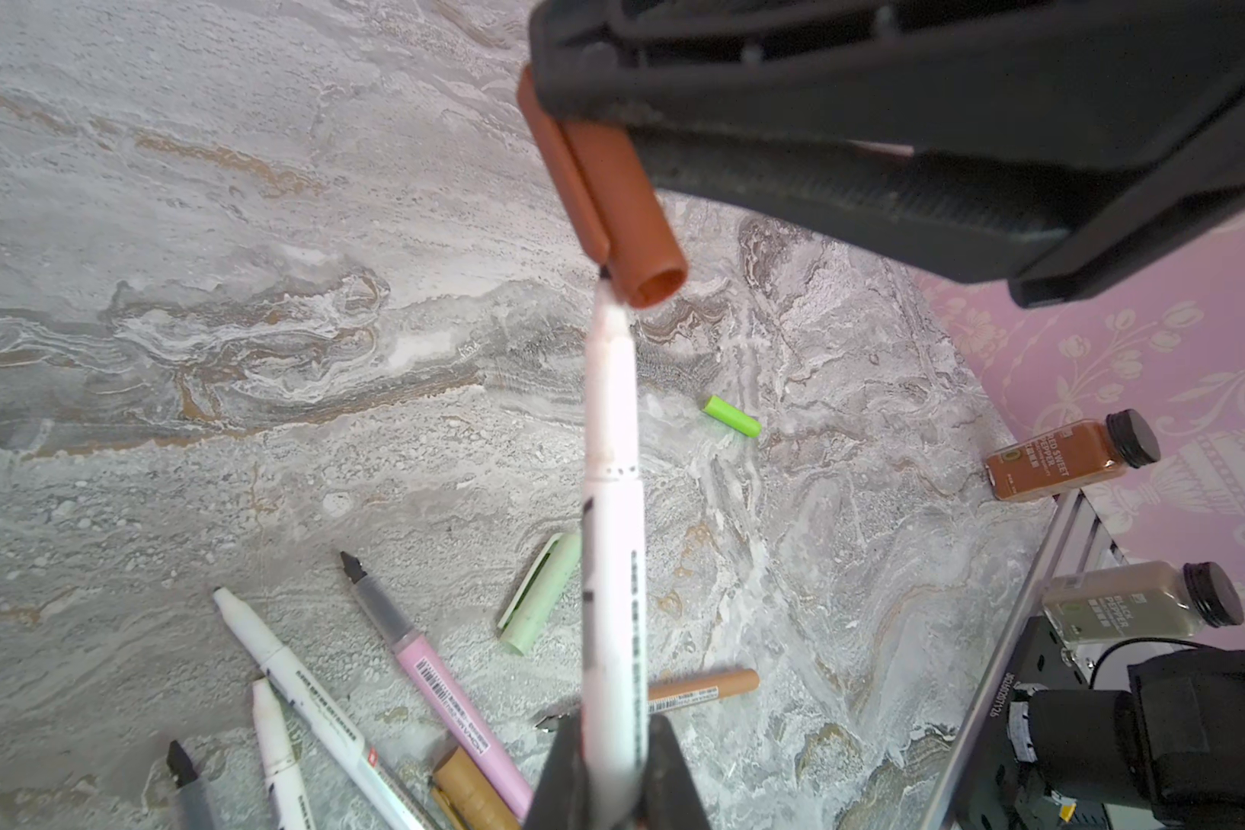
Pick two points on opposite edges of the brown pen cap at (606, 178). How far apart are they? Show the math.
Real size ≈ 1.3 cm
Edges: (561, 200), (640, 162)
Size in the image = √((640 - 561)² + (200 - 162)²) = 88 px
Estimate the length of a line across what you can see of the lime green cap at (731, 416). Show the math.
Real size ≈ 4.2 cm
Edges: (706, 402), (760, 433)
Size in the image = √((760 - 706)² + (433 - 402)²) = 62 px
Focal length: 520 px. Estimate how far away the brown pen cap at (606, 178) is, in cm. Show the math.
Distance from the camera = focal length · real size / size in the image = 520 · 1.3 / 88 = 7.7 cm
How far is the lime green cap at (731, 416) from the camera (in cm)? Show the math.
Distance from the camera = focal length · real size / size in the image = 520 · 4.2 / 62 = 35.2 cm
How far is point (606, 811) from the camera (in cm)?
7.5
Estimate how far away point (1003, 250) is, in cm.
8.0
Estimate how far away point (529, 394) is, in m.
0.276
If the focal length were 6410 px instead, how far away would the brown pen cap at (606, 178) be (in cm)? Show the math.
Distance from the camera = focal length · real size / size in the image = 6410 · 1.3 / 88 = 94.7 cm
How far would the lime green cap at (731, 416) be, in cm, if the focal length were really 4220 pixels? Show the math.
Distance from the camera = focal length · real size / size in the image = 4220 · 4.2 / 62 = 285.9 cm
